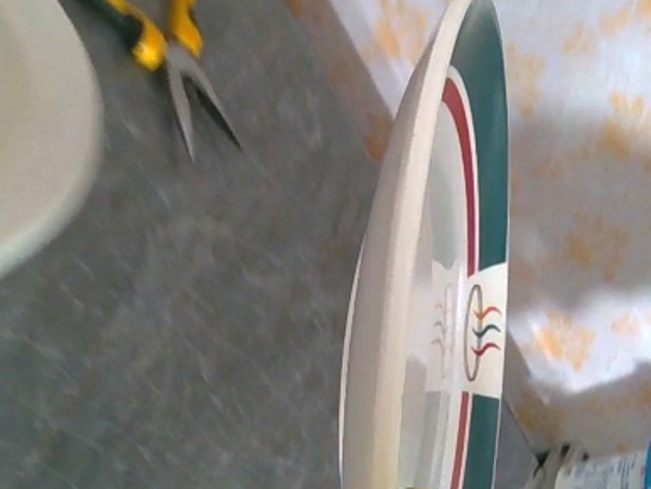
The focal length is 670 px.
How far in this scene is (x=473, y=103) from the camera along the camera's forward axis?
0.168 meters

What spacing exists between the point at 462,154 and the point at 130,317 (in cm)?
22.2

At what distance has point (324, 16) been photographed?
545 millimetres

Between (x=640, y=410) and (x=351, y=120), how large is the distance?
34.1cm

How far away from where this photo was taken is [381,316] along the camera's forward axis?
8.4 cm

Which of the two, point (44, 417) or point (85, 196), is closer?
point (44, 417)

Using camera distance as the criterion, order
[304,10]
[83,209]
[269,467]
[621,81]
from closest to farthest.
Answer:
[83,209], [269,467], [621,81], [304,10]

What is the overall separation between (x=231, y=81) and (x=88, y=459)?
24.1 cm

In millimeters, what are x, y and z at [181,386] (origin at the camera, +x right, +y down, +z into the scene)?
(-74, 74, 346)

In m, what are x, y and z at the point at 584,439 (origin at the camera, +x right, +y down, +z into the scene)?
(0.238, 0.179, 0.581)

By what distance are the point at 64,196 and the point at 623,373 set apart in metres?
0.504

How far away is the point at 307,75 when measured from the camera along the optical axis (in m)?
0.480

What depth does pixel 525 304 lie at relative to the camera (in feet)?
1.825

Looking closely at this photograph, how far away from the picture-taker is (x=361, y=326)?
3.64 inches

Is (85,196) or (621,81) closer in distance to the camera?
(85,196)

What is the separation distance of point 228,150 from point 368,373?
0.340 m

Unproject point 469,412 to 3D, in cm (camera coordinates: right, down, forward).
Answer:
(4.4, 5.1, 19.5)

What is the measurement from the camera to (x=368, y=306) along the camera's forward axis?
0.090 metres

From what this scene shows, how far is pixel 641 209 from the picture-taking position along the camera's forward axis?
18.27 inches

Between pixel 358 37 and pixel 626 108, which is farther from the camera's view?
pixel 358 37

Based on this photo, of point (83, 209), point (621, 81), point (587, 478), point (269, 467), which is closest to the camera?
point (83, 209)

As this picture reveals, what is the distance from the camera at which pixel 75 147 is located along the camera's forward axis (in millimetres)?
150
